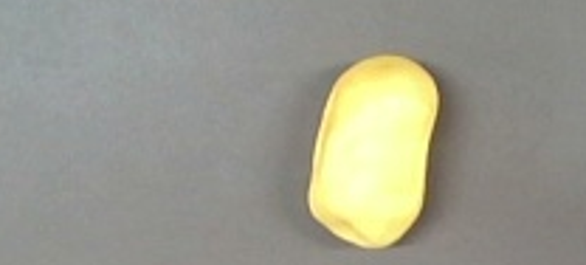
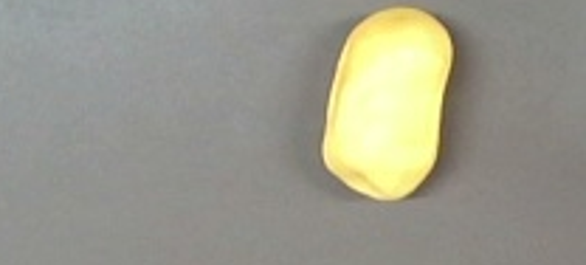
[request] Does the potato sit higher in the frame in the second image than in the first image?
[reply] yes
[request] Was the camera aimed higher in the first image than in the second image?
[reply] yes
